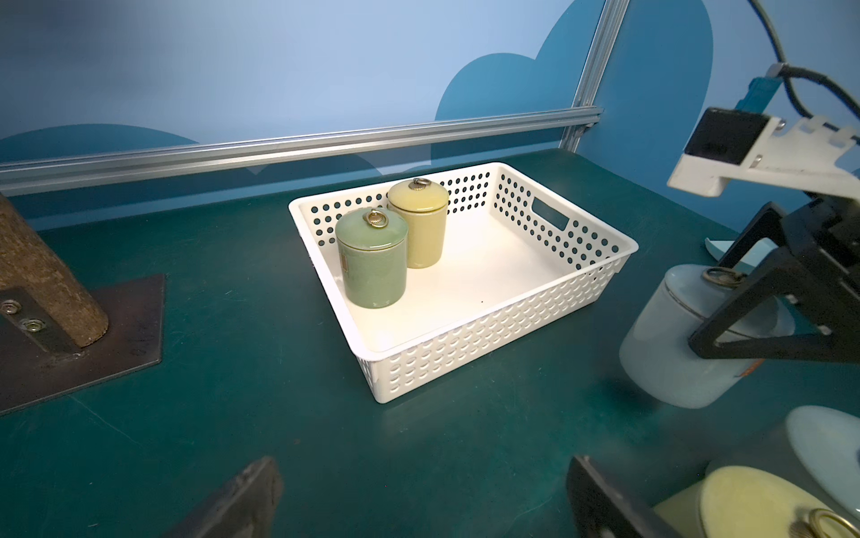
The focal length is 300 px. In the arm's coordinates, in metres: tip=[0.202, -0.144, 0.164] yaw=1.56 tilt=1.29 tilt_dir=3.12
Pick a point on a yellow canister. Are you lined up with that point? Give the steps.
Yellow canister: at (416, 197)
Where the gripper would land, going straight down: below the image
Error right in the image ≈ -0.007 m
Error up in the image ≈ 0.294 m
Image right, in the arm's axes = (cos(yaw), sin(yaw)) = (cos(1.56), sin(1.56)) = (0.011, 1.000)
Image up, in the arm's axes = (-sin(yaw), cos(yaw)) = (-1.000, 0.011)
Move = error right * image right + error up * image up = -0.007 * (0.011, 1.000) + 0.294 * (-1.000, 0.011) = (-0.294, -0.004) m
New position = tip + move = (0.202, -0.144) + (-0.294, -0.004) = (-0.092, -0.148) m
Length of the move = sqrt((-0.294)^2 + (-0.004)^2) = 0.294 m
Lined up (within 0.02 m)? 0.294 >= 0.02, so no
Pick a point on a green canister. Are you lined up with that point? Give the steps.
Green canister: at (371, 232)
Where the gripper would land, going straight down: below the image
Error right in the image ≈ -0.051 m
Error up in the image ≈ 0.223 m
Image right, in the arm's axes = (cos(yaw), sin(yaw)) = (cos(1.56), sin(1.56)) = (0.011, 1.000)
Image up, in the arm's axes = (-sin(yaw), cos(yaw)) = (-1.000, 0.011)
Move = error right * image right + error up * image up = -0.051 * (0.011, 1.000) + 0.223 * (-1.000, 0.011) = (-0.224, -0.049) m
New position = tip + move = (0.202, -0.144) + (-0.224, -0.049) = (-0.022, -0.193) m
Length of the move = sqrt((-0.224)^2 + (-0.049)^2) = 0.229 m
Lined up (within 0.02 m)? 0.229 >= 0.02, so no
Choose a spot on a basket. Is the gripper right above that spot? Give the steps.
Basket: at (533, 258)
Where the gripper would land, going straight down: below the image
Error right in the image ≈ 0.160 m
Error up in the image ≈ 0.302 m
Image right, in the arm's axes = (cos(yaw), sin(yaw)) = (cos(1.56), sin(1.56)) = (0.011, 1.000)
Image up, in the arm's axes = (-sin(yaw), cos(yaw)) = (-1.000, 0.011)
Move = error right * image right + error up * image up = 0.160 * (0.011, 1.000) + 0.302 * (-1.000, 0.011) = (-0.300, 0.163) m
New position = tip + move = (0.202, -0.144) + (-0.300, 0.163) = (-0.098, 0.019) m
Length of the move = sqrt((-0.300)^2 + 0.163^2) = 0.341 m
Lined up (within 0.02 m)? 0.341 >= 0.02, so no
